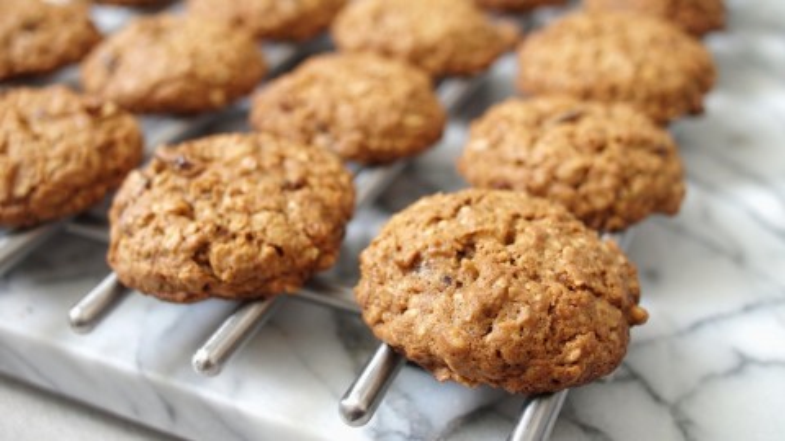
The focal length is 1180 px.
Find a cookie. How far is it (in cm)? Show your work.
Position in the image: (499, 291)
Endpoints: (362, 265), (643, 320)
Size in the image = sqrt((643 - 362)^2 + (320 - 265)^2) = 286 px
Physical size: about 6.3 cm
Distance = focal length * physical size / size in the image = 1180 * 6.3 / 286 = 26.0 cm
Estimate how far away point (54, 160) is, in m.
0.303
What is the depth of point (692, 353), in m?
0.290
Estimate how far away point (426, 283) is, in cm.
26.1
